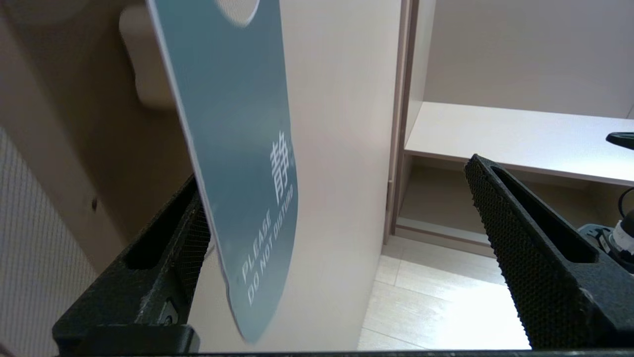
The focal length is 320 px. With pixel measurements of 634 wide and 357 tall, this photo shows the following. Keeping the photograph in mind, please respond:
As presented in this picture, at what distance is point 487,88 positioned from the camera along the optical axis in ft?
4.313

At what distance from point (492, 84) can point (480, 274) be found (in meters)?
0.766

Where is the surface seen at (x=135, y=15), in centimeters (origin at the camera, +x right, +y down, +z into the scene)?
(-6.7, -6.1, 11.5)

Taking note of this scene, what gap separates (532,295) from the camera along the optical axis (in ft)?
0.277

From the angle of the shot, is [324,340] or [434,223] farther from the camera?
[434,223]

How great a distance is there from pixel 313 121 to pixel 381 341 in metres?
0.878

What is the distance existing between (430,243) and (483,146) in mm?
444

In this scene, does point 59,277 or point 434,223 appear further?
point 434,223

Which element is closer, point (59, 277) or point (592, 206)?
point (59, 277)

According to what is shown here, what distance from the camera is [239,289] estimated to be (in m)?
0.104

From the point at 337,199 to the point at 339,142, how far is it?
97 millimetres

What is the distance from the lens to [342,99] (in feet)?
1.624

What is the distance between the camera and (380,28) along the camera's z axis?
0.658 meters

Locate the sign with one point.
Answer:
(237, 149)

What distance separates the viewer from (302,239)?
408mm

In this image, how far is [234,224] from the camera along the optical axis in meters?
0.096

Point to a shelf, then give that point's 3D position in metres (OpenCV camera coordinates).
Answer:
[520,139], at (0.755, -0.164, 1.189)

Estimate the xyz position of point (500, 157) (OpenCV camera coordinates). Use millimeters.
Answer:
(629, -86, 1101)

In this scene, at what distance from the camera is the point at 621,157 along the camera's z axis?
1093 millimetres
